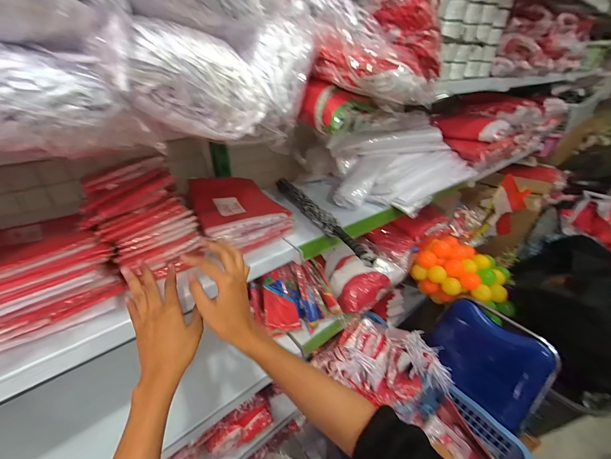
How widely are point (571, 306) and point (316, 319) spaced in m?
0.710

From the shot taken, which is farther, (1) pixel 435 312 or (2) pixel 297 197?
(1) pixel 435 312

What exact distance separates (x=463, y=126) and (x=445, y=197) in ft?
0.942

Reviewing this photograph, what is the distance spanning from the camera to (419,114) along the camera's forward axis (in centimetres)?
101.7

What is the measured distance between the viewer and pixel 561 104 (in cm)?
141.3

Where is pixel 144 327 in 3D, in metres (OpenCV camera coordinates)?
(-0.214, 0.130, 0.356)

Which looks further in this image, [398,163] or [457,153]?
[457,153]

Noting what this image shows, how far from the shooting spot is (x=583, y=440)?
3.370 feet

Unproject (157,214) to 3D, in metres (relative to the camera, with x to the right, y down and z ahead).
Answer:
(-0.272, -0.028, 0.491)

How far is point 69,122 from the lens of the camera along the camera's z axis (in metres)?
0.214

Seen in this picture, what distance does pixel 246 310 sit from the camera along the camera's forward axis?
0.377 metres

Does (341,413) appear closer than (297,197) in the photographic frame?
Yes

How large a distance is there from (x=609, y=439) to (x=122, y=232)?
1.756 meters

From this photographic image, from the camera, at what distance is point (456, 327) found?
1045mm

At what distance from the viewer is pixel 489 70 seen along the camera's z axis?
0.916m

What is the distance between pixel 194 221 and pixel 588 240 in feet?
4.885

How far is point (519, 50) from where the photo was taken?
94.6cm

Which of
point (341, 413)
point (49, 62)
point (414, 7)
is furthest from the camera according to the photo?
point (414, 7)

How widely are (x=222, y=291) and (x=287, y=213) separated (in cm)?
29.1

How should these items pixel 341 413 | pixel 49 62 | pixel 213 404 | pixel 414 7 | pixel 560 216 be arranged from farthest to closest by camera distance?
pixel 560 216
pixel 213 404
pixel 414 7
pixel 341 413
pixel 49 62

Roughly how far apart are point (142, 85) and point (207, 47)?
0.229 feet

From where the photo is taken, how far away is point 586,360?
774 millimetres

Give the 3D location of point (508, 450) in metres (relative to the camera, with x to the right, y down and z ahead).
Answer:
(0.575, 0.625, 0.757)
